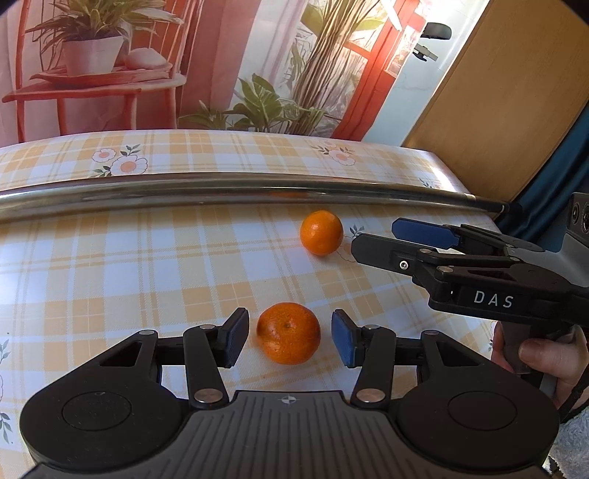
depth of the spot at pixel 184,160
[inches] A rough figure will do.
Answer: 10 in.
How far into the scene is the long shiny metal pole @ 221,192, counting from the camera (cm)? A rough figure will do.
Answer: 22 cm.
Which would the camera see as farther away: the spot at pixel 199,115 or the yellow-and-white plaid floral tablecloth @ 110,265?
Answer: The spot at pixel 199,115.
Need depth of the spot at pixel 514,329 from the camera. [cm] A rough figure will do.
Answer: 13 cm.
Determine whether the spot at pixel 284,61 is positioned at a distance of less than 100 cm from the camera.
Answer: Yep.
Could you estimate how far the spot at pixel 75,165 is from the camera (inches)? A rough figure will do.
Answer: 8 in.
